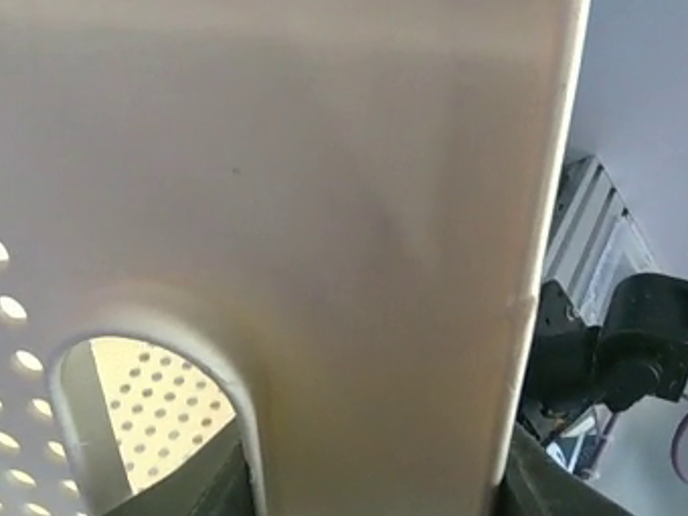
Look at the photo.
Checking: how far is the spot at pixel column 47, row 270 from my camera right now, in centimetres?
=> Close to 10.7 cm.
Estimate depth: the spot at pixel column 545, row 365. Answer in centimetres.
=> It's about 61.3 cm away.
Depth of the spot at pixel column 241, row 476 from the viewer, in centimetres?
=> 10.4 cm or so.
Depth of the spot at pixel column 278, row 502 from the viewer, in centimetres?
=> Somewhere near 11.7 cm.
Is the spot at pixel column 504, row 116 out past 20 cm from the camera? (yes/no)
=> no
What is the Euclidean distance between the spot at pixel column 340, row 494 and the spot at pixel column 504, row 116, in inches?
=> My estimate is 2.4 in.
